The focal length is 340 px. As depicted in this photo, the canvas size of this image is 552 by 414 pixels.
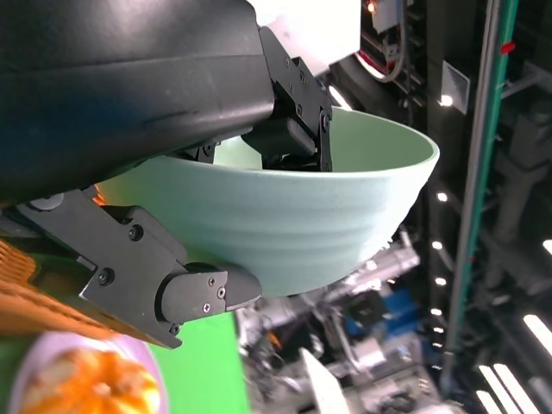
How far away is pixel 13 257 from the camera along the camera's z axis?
314 mm

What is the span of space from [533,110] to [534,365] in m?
4.094

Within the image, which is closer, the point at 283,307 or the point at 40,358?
the point at 40,358

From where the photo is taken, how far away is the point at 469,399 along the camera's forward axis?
5712 mm

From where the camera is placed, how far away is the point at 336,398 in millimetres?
1623

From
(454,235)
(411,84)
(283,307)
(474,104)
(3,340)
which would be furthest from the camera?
(454,235)

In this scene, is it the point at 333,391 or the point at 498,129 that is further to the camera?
the point at 498,129

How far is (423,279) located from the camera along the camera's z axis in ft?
19.694

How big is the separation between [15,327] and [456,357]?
7.147 m

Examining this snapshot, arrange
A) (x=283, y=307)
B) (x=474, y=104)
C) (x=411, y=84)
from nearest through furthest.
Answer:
(x=283, y=307), (x=474, y=104), (x=411, y=84)

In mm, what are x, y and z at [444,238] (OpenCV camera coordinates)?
(2674, 505, 5501)

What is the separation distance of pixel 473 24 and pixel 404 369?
518.9 centimetres

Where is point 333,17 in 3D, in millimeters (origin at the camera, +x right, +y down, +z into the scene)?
(303, -1127, 1973)

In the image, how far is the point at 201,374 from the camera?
560 mm

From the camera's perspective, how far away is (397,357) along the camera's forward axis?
225.72 inches

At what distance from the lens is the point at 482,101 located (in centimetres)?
328.4

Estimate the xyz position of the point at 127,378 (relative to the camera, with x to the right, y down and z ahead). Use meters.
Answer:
(-0.145, 0.159, 0.310)

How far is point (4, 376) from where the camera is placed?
27.7 centimetres

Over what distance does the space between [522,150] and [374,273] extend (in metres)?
2.281

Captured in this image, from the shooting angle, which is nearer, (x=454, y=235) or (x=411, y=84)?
(x=411, y=84)

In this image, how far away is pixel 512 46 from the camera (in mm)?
2895

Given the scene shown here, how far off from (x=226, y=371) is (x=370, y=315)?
115.81 inches

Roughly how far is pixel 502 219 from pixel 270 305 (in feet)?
11.290
